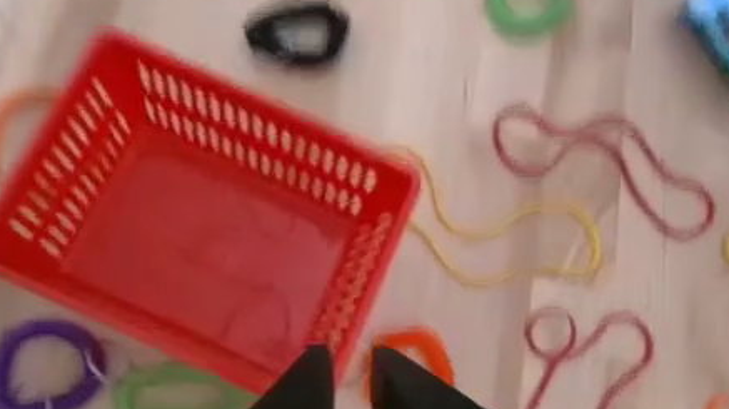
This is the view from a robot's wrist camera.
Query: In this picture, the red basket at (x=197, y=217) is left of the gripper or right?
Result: Left.
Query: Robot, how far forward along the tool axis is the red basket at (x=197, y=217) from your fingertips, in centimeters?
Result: About 17.0 cm.
